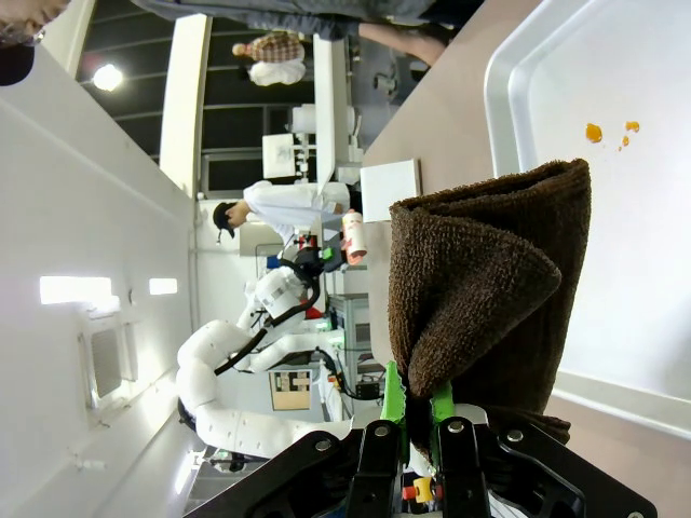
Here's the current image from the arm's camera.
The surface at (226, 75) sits 5.11 metres from the camera.
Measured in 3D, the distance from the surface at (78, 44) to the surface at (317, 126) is 4.05 metres.
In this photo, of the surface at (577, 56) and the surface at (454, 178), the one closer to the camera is the surface at (577, 56).
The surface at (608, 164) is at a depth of 0.26 metres.
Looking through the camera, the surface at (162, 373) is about 3.89 metres away.
